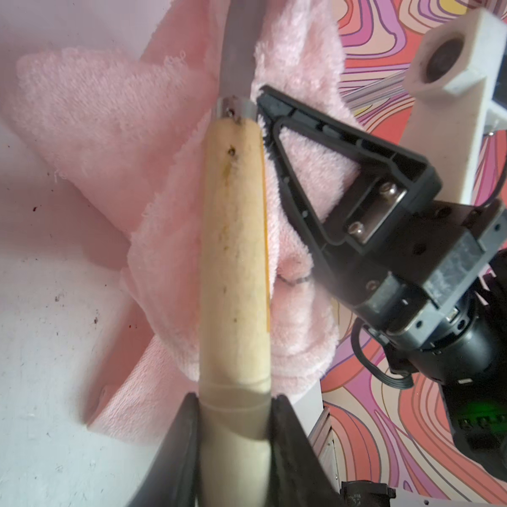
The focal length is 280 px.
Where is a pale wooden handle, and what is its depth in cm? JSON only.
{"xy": [234, 324], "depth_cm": 7.8}
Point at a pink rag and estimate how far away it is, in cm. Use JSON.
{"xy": [113, 117], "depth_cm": 13.6}
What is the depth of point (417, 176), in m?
0.124
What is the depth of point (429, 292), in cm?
10.9
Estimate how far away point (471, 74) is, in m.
0.131
